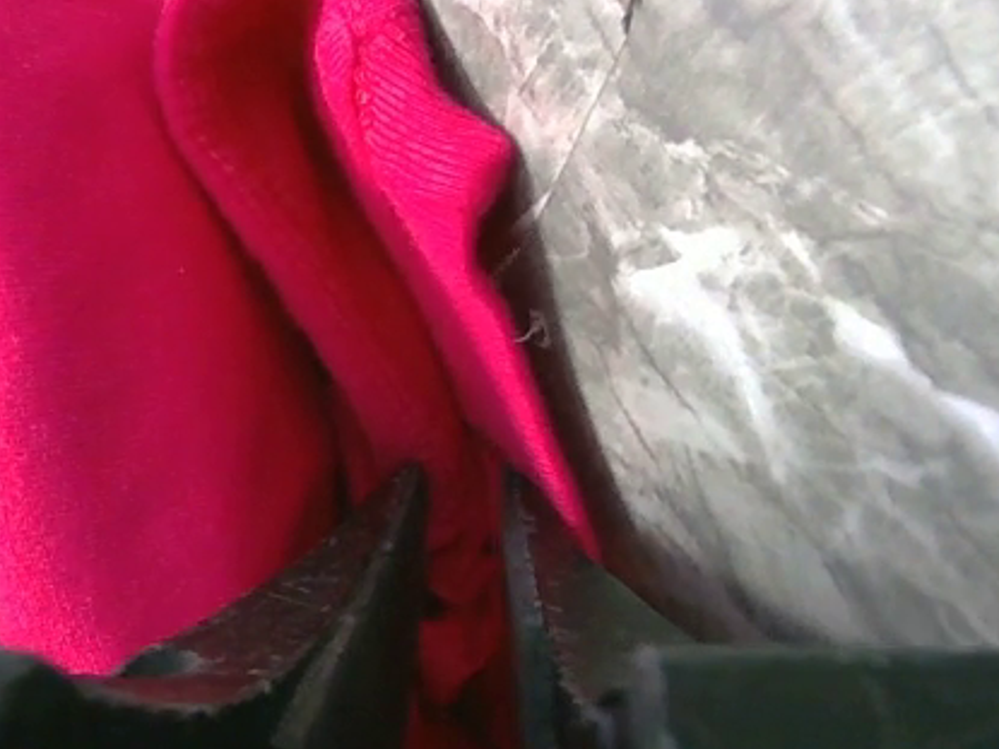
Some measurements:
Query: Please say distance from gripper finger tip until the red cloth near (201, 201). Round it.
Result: about 6 cm
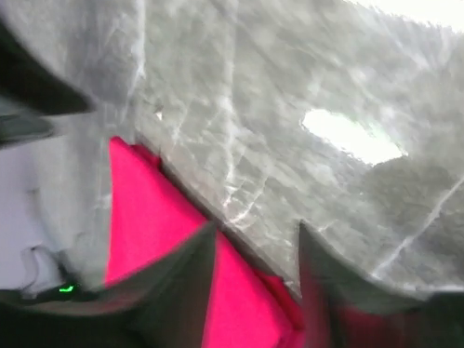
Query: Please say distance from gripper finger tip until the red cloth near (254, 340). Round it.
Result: about 10 cm
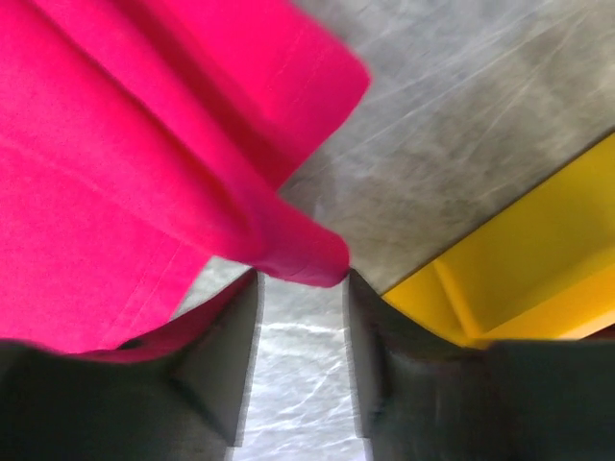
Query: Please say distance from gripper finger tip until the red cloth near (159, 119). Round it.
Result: about 8 cm
